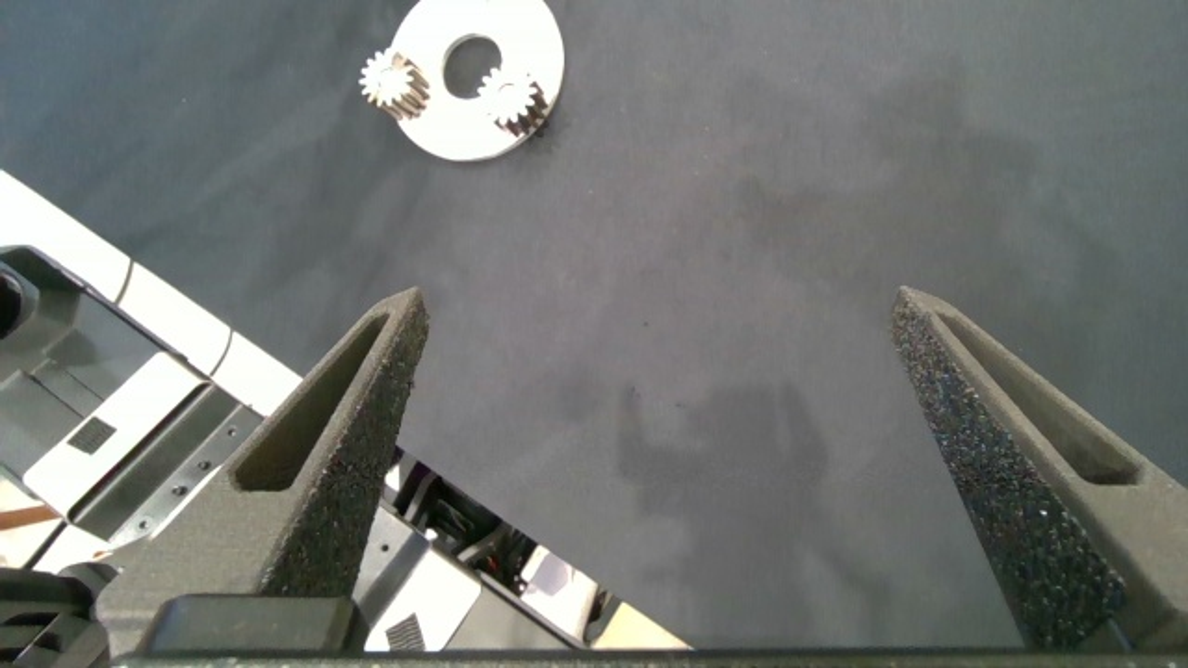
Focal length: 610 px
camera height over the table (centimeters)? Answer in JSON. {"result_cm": 40.0}
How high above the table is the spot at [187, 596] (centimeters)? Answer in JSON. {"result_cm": 34.6}
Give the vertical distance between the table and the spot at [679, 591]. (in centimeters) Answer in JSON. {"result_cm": 0.0}
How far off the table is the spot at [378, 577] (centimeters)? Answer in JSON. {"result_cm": 1.9}
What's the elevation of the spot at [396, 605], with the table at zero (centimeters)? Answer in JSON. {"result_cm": 1.6}
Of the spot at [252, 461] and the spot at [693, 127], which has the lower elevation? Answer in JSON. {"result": "spot at [693, 127]"}
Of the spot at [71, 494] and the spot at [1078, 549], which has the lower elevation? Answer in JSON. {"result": "spot at [71, 494]"}
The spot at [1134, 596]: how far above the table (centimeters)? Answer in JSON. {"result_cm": 32.1}
